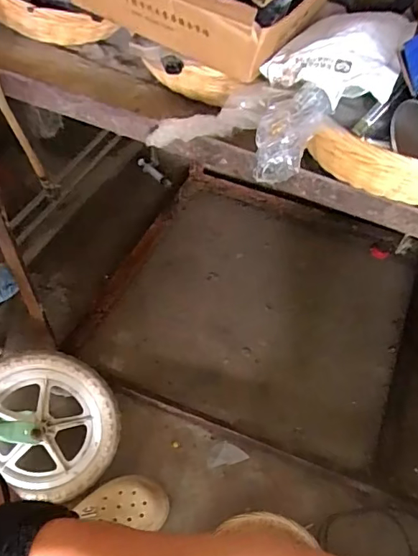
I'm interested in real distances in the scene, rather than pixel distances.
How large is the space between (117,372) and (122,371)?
0.014 meters

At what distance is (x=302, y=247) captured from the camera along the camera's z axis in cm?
126.0

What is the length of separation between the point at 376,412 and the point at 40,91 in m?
0.811

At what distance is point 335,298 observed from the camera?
3.773ft

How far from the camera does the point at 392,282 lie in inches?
48.47

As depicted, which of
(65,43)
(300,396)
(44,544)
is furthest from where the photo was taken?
(300,396)

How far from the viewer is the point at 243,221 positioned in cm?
130.4

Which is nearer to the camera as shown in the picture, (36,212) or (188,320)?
(36,212)

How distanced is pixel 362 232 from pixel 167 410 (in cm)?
75.0

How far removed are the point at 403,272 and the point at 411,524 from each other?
2.236ft

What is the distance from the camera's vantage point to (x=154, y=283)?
112.4 cm

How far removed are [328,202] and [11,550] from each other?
0.361 m

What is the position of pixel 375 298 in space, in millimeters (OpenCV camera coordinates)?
(425, 64, 1180)

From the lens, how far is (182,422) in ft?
2.880

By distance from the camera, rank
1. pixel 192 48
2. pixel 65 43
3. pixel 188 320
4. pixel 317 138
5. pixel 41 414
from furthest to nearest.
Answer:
pixel 188 320 → pixel 41 414 → pixel 65 43 → pixel 192 48 → pixel 317 138

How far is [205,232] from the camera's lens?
1.250 m

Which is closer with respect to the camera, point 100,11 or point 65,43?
point 100,11

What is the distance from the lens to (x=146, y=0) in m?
0.417

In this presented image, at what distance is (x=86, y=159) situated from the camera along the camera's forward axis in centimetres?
107.7

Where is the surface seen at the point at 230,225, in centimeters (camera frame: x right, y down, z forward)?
(6.1, -12.4, 128.3)

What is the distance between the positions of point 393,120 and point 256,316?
734 millimetres

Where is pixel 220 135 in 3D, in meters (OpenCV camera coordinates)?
(0.012, -0.123, 0.449)
